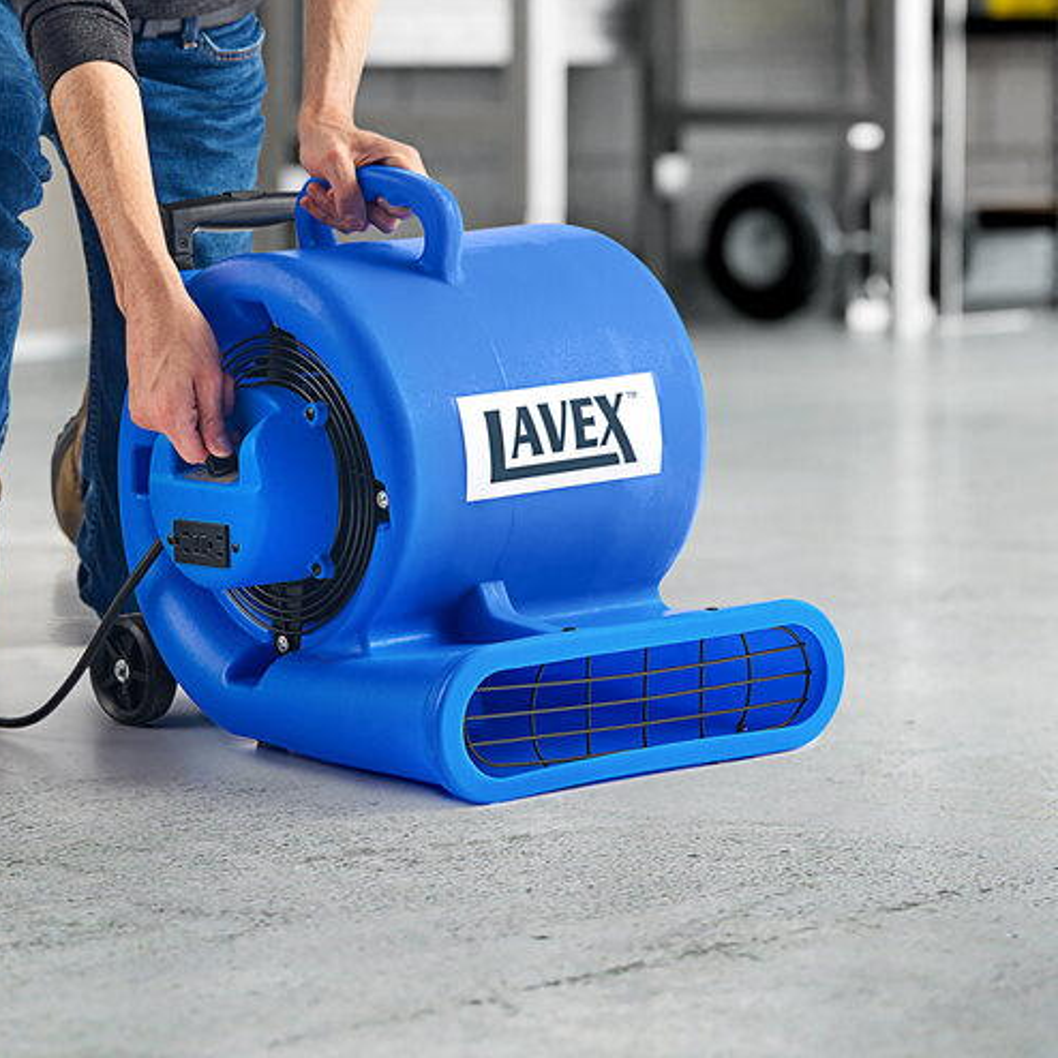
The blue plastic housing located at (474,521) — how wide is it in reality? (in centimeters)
43.8 centimeters
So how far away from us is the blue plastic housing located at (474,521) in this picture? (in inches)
107.2 inches
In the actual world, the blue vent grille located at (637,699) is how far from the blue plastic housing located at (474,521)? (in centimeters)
18.6 centimeters
